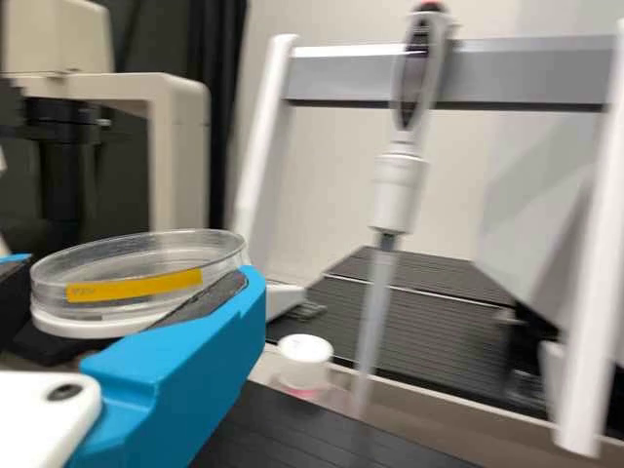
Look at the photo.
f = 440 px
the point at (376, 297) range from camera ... 34.0 cm
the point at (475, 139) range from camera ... 103.6 cm
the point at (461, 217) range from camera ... 106.4 cm
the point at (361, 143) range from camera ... 109.6 cm
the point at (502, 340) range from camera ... 47.3 cm
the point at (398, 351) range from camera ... 41.4 cm
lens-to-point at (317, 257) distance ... 118.8 cm
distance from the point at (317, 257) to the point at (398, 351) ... 77.8 cm
